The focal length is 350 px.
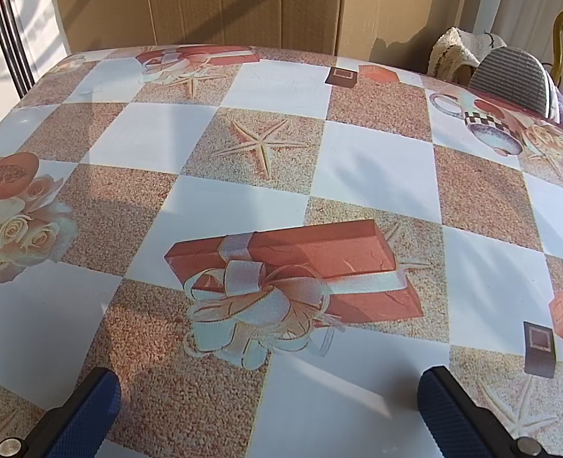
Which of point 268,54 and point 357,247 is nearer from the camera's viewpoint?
point 357,247

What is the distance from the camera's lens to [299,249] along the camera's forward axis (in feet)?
0.476

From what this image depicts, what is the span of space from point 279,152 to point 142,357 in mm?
121

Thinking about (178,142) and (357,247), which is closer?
(357,247)

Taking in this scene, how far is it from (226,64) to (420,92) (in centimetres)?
14.1

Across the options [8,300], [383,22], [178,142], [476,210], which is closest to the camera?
[8,300]

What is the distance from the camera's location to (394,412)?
0.339 feet

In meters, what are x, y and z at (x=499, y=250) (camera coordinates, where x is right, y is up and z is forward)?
(0.108, -0.008, 0.150)

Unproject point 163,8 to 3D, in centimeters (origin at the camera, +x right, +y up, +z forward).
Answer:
(-17.1, 34.0, 44.0)

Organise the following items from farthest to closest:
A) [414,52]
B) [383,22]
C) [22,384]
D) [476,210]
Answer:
1. [414,52]
2. [383,22]
3. [476,210]
4. [22,384]

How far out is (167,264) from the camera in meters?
0.138

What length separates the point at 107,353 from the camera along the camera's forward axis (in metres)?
0.112

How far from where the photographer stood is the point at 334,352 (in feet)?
0.384

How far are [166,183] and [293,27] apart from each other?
32.1 cm

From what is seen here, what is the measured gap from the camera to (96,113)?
0.210 metres

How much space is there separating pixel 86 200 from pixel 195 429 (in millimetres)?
125

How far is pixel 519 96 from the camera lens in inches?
11.06

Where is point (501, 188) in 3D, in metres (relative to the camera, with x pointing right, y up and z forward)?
(0.130, 0.028, 0.179)

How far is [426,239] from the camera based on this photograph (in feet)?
0.497

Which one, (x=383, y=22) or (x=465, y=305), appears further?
(x=383, y=22)

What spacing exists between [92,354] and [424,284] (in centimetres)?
13.4

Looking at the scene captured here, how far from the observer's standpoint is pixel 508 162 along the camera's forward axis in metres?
0.194

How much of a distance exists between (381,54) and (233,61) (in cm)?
27.7
